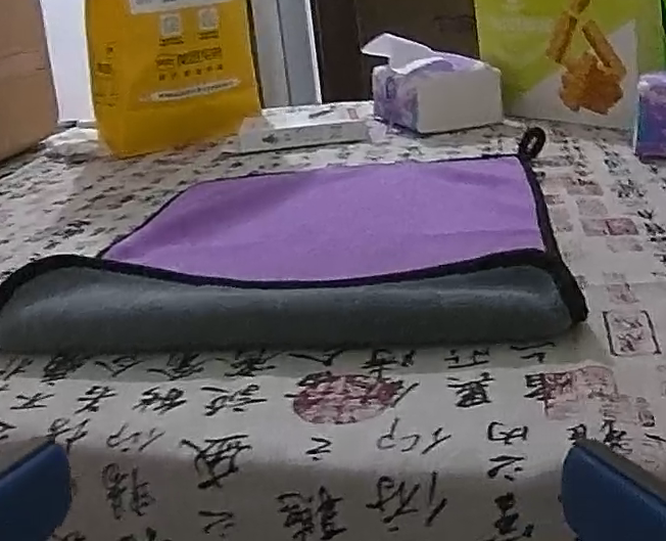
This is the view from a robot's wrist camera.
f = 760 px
between the spot at pixel column 153, row 365 and the spot at pixel column 452, row 510 which is further from camera
=> spot at pixel column 153, row 365
between the spot at pixel column 521, row 114 and the spot at pixel column 14, row 479 which is further from camera
=> spot at pixel column 521, row 114
between the spot at pixel column 115, row 345 and the spot at pixel column 15, row 209 which is further from camera
=> spot at pixel column 15, row 209
Camera-to-spot at pixel column 38, row 85 range, in millimeters? Digits only.
=> 967
If you measured straight from the spot at pixel column 14, row 479 to the spot at pixel column 115, row 345 with a ruler, what would you get, in millimeters? Digits only.
=> 261
I'm wondering how far the spot at pixel column 452, row 510 is from the spot at pixel column 15, row 209. Measure in millimeters. Digits only.
=> 564
Taking depth into account, what's the distance between the spot at pixel column 38, row 85 and the spot at pixel column 521, row 114, in millimeters? Digits only.
=> 637
